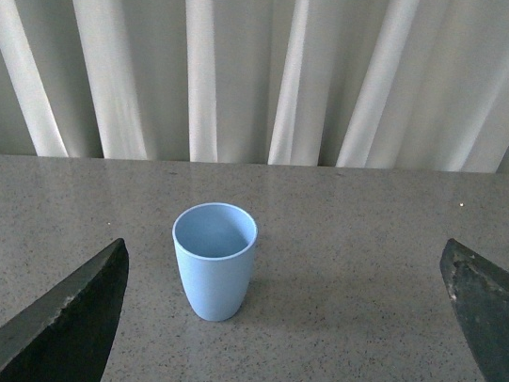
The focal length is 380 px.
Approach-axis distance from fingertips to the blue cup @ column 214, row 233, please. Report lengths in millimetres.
It's 233 millimetres.
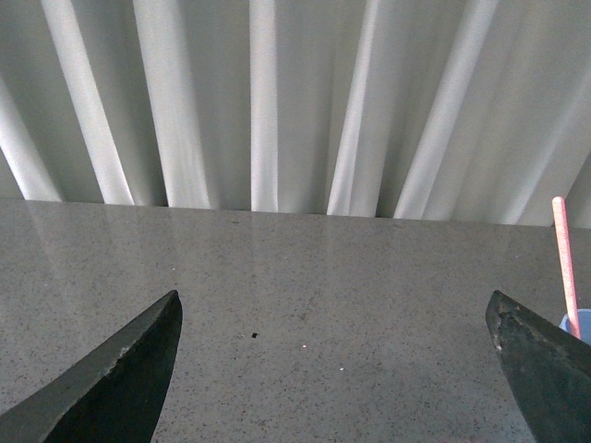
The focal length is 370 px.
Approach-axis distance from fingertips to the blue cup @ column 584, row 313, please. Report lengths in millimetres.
It's 166 millimetres.
